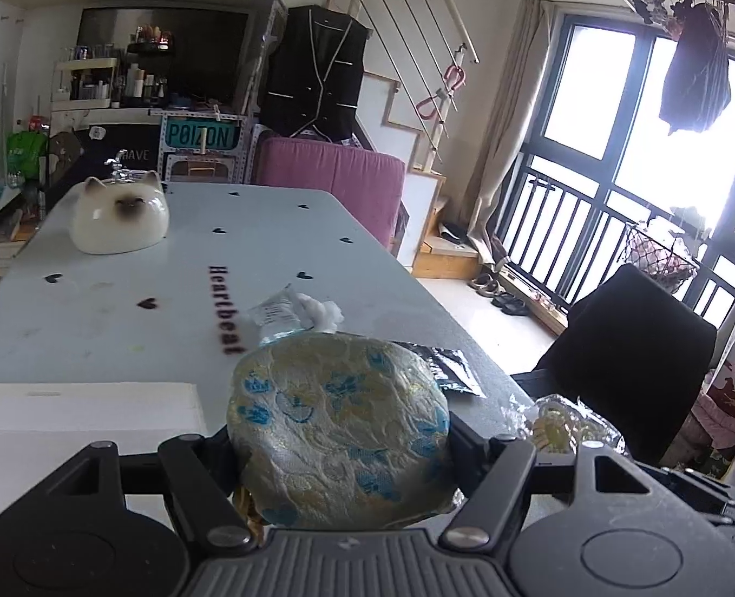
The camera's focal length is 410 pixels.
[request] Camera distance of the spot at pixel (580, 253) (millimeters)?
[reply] 2370 mm.
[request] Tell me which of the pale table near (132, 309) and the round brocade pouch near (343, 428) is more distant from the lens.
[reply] The pale table.
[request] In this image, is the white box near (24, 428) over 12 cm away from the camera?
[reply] Yes.
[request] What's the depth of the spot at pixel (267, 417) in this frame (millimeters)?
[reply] 104 mm.
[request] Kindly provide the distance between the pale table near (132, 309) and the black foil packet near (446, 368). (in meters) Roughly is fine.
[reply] 0.40 m.
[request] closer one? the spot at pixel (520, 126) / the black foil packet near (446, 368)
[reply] The black foil packet near (446, 368).
